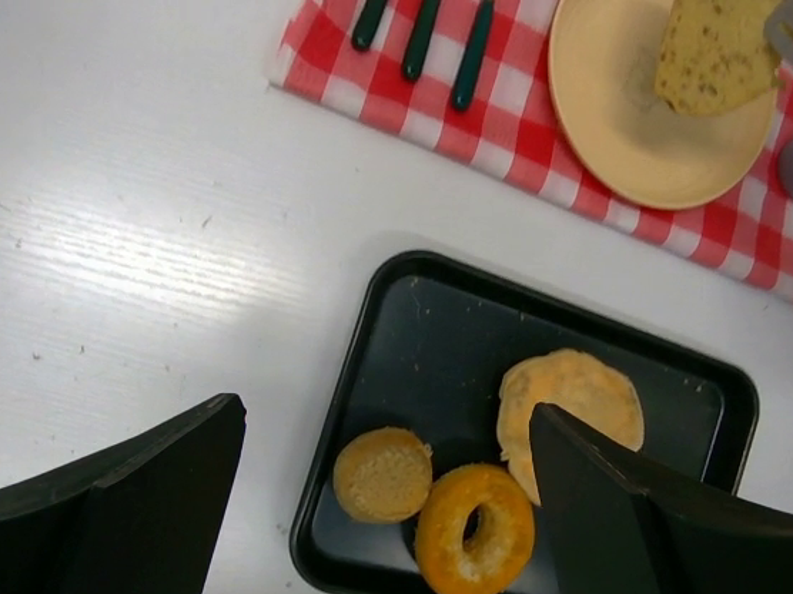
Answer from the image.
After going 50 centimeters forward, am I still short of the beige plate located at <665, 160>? nope
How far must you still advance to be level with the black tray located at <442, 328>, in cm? ~18.6 centimeters
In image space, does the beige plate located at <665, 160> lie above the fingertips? yep
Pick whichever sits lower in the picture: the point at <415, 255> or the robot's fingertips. the robot's fingertips
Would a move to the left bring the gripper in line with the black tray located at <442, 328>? nope
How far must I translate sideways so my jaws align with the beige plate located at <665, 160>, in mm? 205 millimeters to the right
